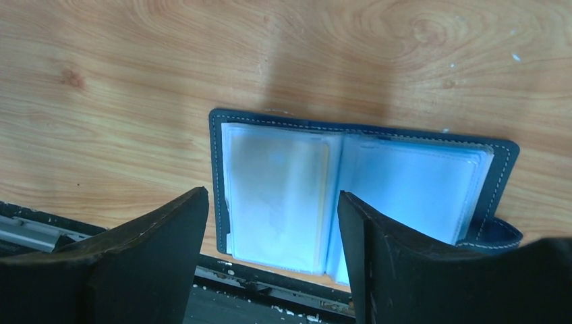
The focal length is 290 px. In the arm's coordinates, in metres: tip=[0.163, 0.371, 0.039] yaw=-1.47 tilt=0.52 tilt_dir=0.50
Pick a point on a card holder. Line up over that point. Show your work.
Card holder: at (430, 175)
Going straight down, the gripper lands at: (279, 180)
Error right in the image ≈ 0.077 m
Error up in the image ≈ 0.010 m
Image right, in the arm's axes = (cos(yaw), sin(yaw)) = (cos(-1.47), sin(-1.47)) = (0.101, -0.995)
Image up, in the arm's axes = (-sin(yaw), cos(yaw)) = (0.995, 0.101)
Move = error right × image right + error up × image up = 0.077 × (0.101, -0.995) + 0.010 × (0.995, 0.101) = (0.018, -0.076) m
Goal = tip + move = (0.163, 0.371) + (0.018, -0.076) = (0.181, 0.295) m
Distance to move = √(0.018² + (-0.076)²) = 0.078 m
Lined up before the move (within 0.02 m)? 0.078 ≥ 0.02, so no
